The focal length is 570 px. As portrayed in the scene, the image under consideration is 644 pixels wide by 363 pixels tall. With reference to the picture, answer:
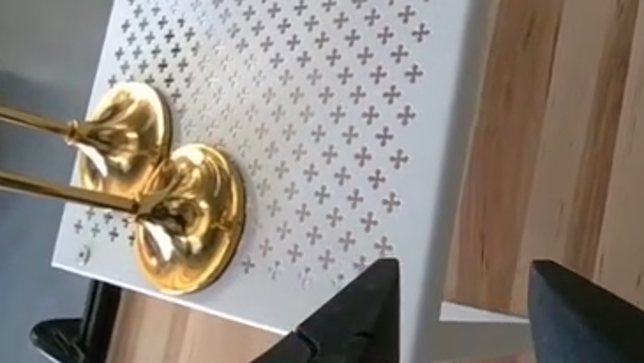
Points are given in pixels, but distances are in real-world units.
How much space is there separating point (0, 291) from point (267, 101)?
8.186 feet

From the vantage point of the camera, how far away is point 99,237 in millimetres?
314

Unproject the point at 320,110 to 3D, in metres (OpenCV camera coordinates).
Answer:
(0.000, -0.029, 0.239)

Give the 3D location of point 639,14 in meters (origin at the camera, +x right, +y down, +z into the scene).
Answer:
(0.187, -0.099, 0.314)

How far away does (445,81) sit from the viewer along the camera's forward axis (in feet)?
0.667

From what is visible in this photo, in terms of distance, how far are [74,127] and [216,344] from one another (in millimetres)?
240

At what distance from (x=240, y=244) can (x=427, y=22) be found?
11.9cm

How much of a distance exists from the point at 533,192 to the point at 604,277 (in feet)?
0.214

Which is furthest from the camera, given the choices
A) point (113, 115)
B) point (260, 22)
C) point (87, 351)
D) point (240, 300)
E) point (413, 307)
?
point (87, 351)

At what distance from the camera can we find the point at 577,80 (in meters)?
0.329

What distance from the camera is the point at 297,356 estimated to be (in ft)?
0.225

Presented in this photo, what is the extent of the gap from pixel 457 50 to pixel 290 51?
8.4 centimetres

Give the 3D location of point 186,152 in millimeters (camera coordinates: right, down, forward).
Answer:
(-62, -13, 278)

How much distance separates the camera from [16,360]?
2230 millimetres

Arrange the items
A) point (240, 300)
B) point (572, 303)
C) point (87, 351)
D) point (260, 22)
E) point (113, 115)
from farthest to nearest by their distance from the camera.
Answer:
point (87, 351), point (113, 115), point (260, 22), point (240, 300), point (572, 303)

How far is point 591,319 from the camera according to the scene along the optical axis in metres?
0.073

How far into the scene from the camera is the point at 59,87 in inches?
93.80

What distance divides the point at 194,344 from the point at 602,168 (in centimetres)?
34.7

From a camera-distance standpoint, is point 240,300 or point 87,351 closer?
point 240,300

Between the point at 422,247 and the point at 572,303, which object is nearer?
the point at 572,303

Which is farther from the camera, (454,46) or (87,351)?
(87,351)

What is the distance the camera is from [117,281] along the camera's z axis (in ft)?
0.974

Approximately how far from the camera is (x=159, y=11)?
0.326 m
